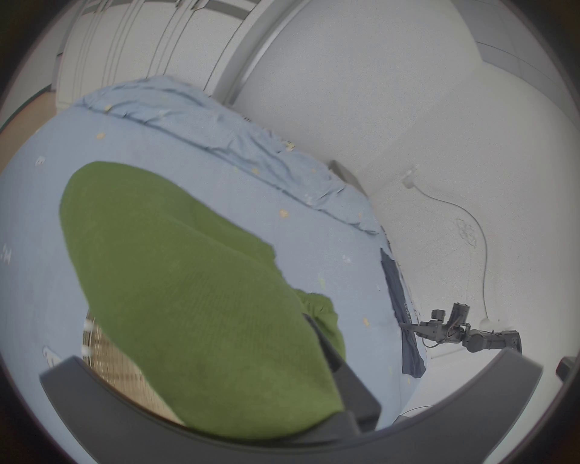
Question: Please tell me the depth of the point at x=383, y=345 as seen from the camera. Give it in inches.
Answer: 17.5 in

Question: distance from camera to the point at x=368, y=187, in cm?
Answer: 154.7 cm

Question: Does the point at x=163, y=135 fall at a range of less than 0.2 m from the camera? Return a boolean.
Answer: false

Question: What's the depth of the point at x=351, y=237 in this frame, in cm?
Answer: 73.2 cm

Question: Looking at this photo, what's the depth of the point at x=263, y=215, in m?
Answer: 0.437 m

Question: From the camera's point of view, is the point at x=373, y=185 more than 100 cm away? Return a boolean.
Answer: true

